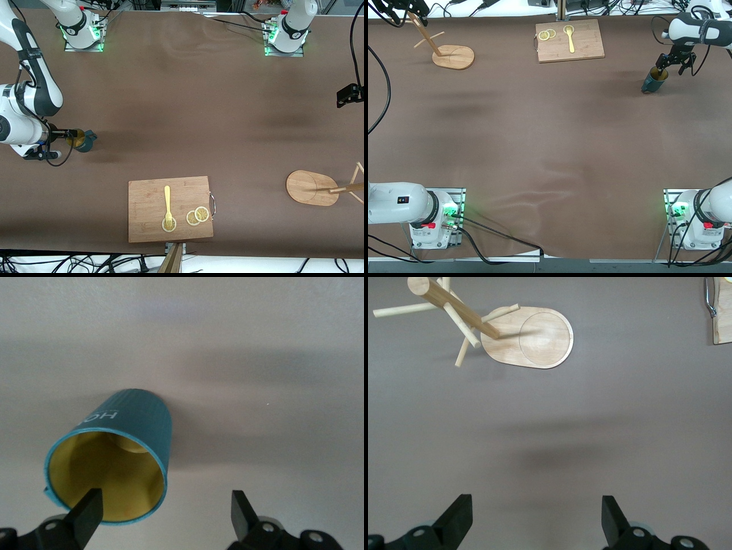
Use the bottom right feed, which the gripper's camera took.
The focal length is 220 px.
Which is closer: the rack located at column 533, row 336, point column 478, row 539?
the rack located at column 533, row 336

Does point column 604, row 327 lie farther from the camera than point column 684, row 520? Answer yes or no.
no

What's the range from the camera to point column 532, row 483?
58.6 cm

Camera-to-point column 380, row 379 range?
55.0 cm

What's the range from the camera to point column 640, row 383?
53.1 cm

